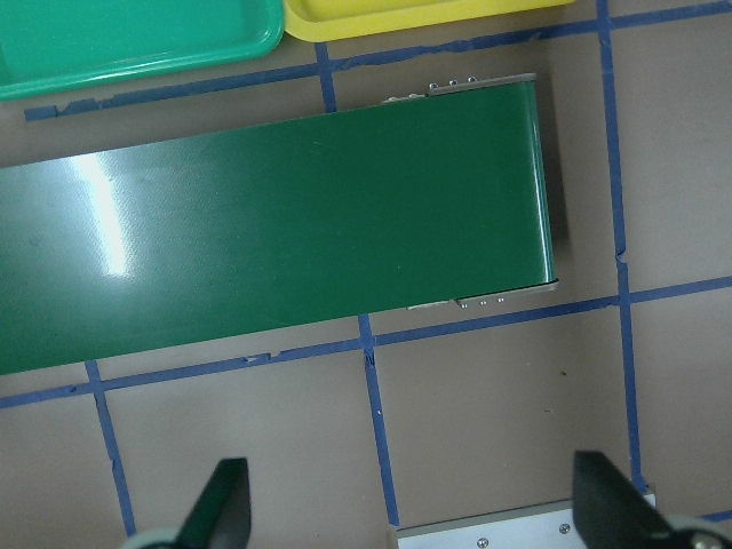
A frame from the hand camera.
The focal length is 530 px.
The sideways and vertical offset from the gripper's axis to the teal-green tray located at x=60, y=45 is 26.0 cm to the left and 21.1 cm up.
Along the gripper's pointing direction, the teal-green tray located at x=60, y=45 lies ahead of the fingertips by 28.8 cm.
